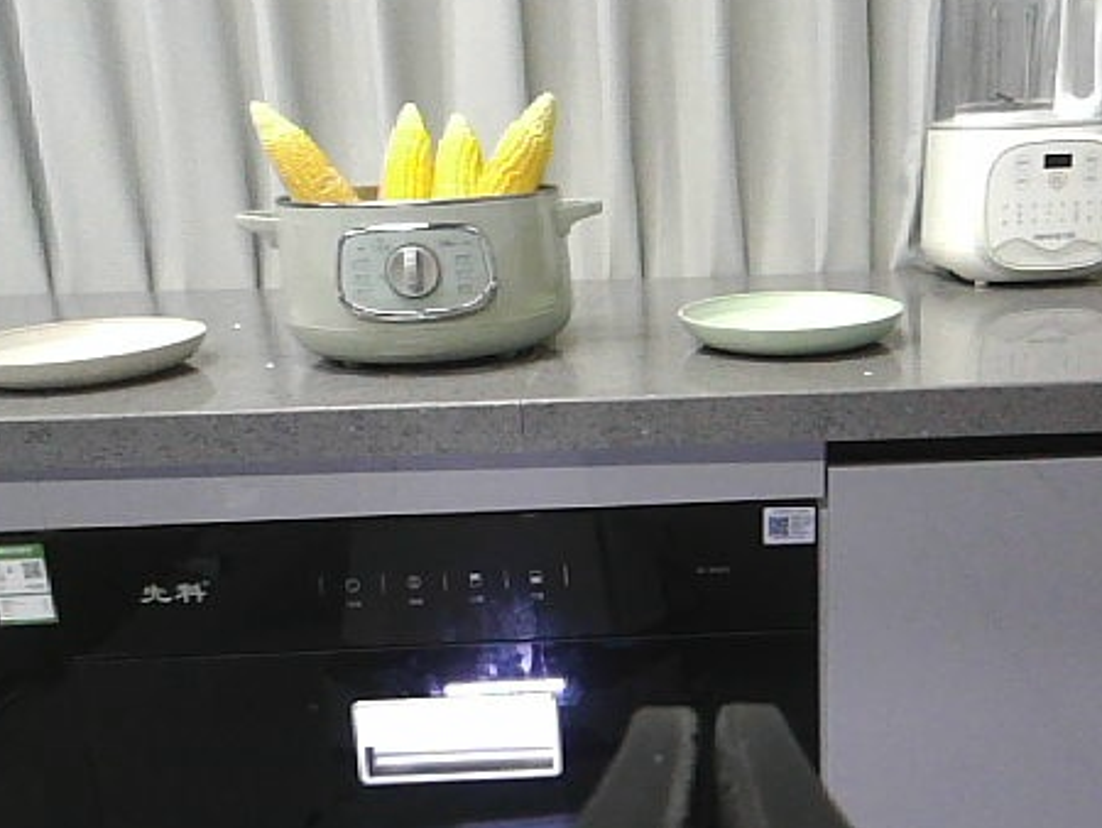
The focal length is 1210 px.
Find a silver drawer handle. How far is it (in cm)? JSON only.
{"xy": [454, 736], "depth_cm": 98.1}
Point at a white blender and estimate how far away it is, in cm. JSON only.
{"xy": [1024, 128], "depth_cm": 125.4}
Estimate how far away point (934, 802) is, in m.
1.011
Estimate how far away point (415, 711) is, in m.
0.972
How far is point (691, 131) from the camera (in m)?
1.434
